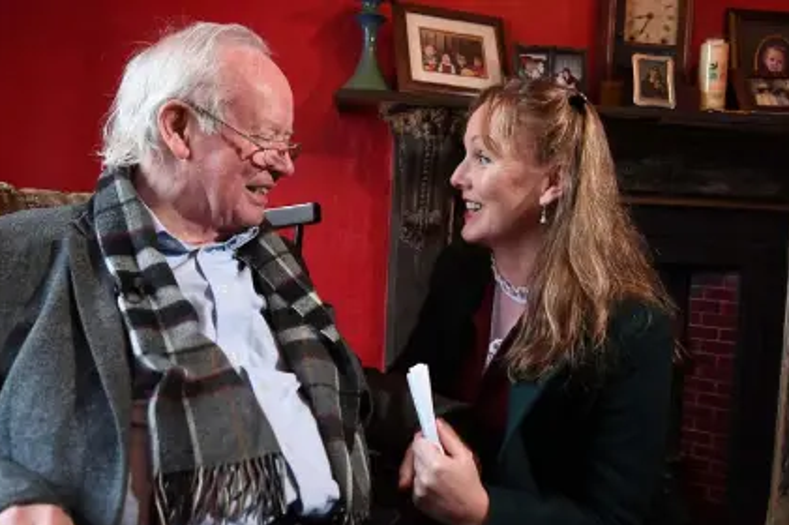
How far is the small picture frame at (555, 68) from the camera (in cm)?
249.8
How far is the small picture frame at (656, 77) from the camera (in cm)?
251.0
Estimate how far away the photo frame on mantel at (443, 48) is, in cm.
241.6
